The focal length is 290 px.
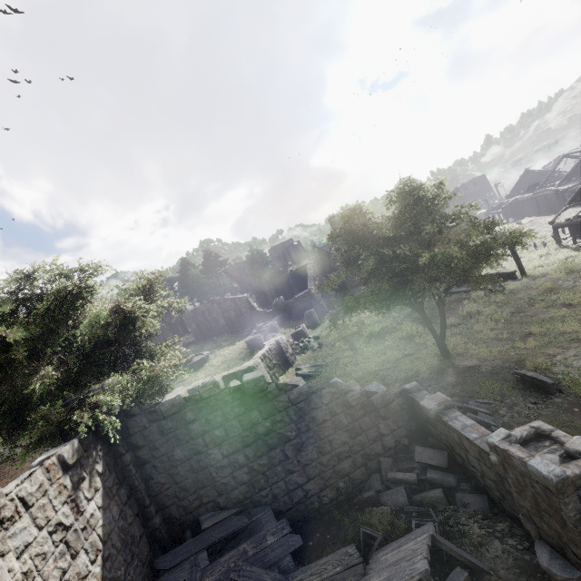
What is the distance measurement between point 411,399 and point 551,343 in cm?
917

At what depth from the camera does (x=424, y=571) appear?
5531mm

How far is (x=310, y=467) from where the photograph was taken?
920cm

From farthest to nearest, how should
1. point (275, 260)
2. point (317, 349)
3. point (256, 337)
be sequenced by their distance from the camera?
point (275, 260) → point (256, 337) → point (317, 349)

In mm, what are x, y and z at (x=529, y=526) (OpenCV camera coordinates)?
(4789, 4717, 5816)

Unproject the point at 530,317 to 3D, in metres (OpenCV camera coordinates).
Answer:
(14.18, 1.58, 17.16)

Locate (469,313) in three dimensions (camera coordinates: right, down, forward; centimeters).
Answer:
(1243, 160, 2014)

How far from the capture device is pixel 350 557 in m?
7.00

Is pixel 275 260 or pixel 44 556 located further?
pixel 275 260

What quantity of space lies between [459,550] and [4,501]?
897cm

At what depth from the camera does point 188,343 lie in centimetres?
4231

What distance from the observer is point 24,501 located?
5.33m

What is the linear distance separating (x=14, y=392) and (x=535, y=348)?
20334 millimetres

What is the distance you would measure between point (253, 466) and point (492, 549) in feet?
20.3

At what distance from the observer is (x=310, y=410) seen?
366 inches

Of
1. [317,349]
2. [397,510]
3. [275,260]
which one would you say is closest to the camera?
[397,510]

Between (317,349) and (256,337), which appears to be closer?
(317,349)

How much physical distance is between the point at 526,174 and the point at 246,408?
62.2m

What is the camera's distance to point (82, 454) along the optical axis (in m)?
6.93

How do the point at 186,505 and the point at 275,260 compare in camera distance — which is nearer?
the point at 186,505

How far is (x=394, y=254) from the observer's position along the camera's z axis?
13.2m

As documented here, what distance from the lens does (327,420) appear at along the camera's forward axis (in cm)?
938

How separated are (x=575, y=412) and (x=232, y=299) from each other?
36.4 metres
